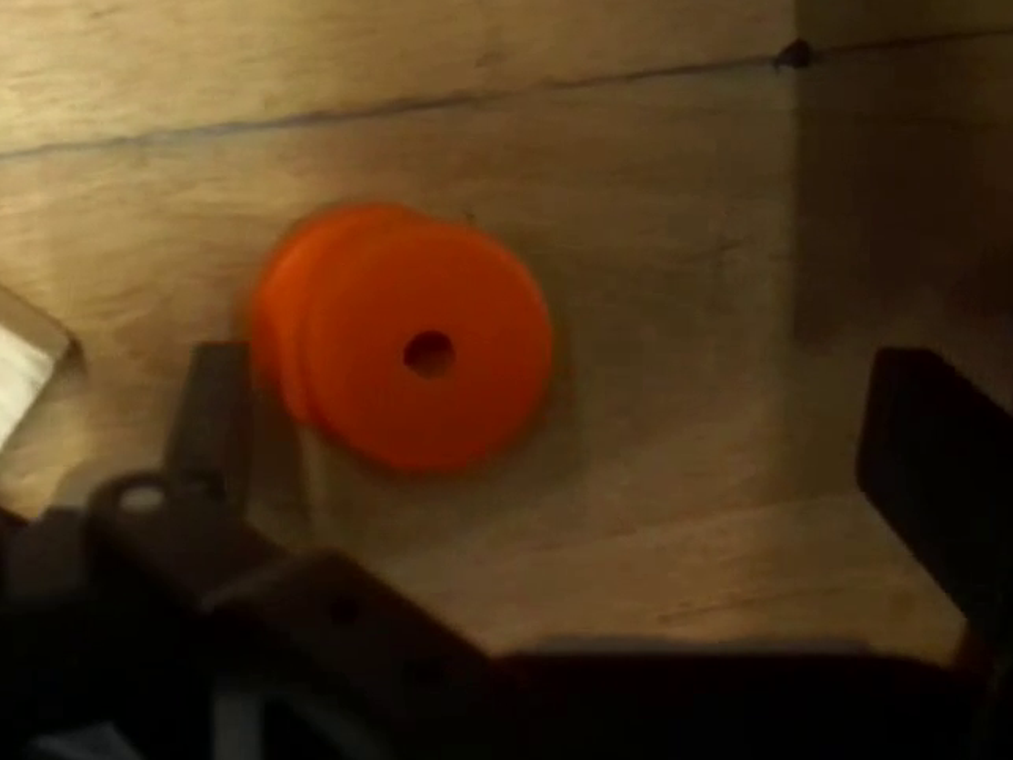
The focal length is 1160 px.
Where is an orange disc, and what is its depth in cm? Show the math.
Location: (399, 339)
Edge pixels: (258, 298), (547, 381)
Apparent size = √((547 - 258)² + (381 - 298)²) = 301 px
Physical size ≈ 4.5 cm
Depth = focal length · physical size / apparent size = 1160 · 4.5 / 301 = 17.3 cm
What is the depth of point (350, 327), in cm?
16.3
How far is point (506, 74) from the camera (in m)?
0.179
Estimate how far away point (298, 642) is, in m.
0.087
